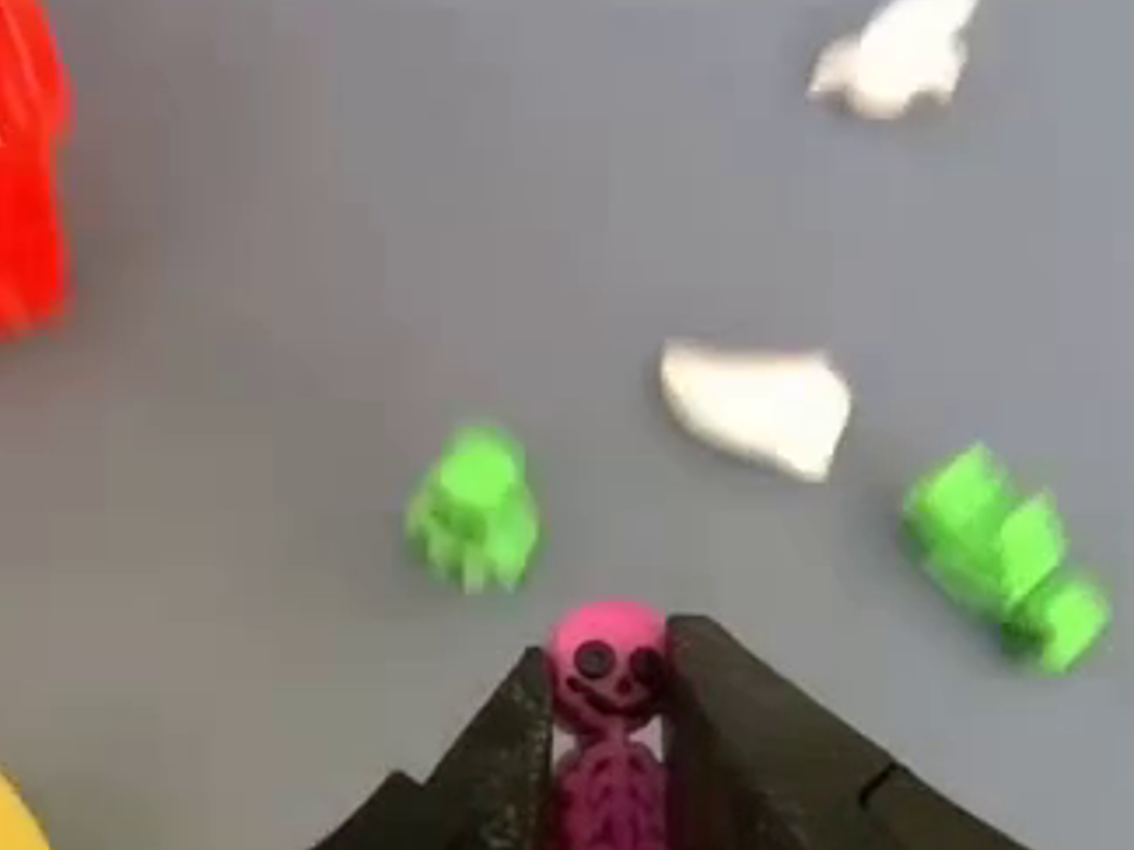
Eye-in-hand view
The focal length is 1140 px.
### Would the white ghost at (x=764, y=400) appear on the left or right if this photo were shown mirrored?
left

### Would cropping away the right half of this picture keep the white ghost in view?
no

